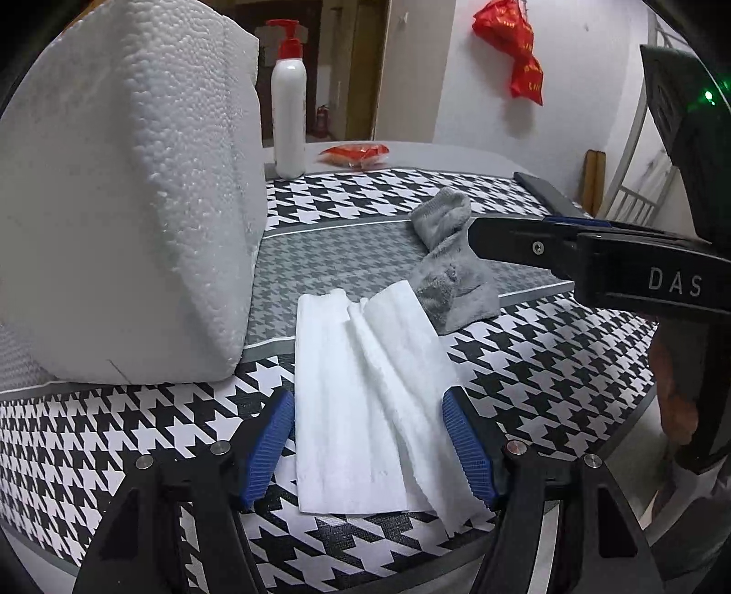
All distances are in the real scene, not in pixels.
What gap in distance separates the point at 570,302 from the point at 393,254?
0.15 m

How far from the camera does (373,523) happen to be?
9.2 cm

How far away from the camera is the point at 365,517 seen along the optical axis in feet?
0.31

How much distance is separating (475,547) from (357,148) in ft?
1.29

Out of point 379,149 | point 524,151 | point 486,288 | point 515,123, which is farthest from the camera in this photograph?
point 524,151

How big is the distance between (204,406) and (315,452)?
0.06m

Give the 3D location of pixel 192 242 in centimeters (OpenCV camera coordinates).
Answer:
(-5.6, -2.4, 7.6)

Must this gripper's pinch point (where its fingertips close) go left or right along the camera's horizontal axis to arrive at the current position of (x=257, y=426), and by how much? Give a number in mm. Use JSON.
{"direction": "left", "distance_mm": 38}

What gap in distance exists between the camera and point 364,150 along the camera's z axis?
1.017 ft

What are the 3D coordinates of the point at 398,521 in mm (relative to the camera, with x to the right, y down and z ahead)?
(13, 83, 93)

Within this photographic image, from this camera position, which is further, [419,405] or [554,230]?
[419,405]

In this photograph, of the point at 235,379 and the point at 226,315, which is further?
the point at 235,379

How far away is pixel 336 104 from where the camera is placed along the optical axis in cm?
248.5

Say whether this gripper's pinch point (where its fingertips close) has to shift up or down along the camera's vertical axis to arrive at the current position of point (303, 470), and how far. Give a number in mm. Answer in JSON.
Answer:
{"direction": "down", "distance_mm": 28}

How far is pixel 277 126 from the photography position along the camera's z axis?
23.7 cm

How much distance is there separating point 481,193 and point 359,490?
34.5cm

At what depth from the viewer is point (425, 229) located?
0.670ft

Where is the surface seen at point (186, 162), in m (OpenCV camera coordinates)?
(-0.055, -0.047, 0.063)

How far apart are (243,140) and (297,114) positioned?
0.506 ft

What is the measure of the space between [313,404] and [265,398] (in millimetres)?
25

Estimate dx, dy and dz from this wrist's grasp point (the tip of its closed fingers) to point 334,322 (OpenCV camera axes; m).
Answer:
(-0.018, -0.032, 0.022)

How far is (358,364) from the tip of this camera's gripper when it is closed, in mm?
14

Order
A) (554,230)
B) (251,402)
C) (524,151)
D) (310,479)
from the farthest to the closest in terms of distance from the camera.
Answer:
(524,151), (251,402), (310,479), (554,230)

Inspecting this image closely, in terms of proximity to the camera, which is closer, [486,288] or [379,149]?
[486,288]

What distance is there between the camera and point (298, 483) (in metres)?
0.10

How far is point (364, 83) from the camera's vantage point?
192.5 centimetres

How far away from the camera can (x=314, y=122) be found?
297.7 centimetres
